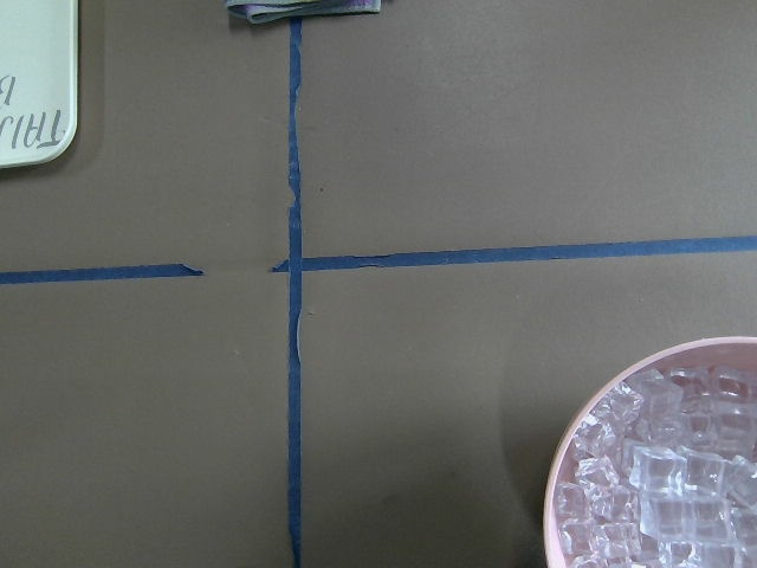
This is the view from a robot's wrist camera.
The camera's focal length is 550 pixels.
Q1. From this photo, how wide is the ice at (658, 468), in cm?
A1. About 2.8 cm.

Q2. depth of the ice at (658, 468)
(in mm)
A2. About 321 mm.

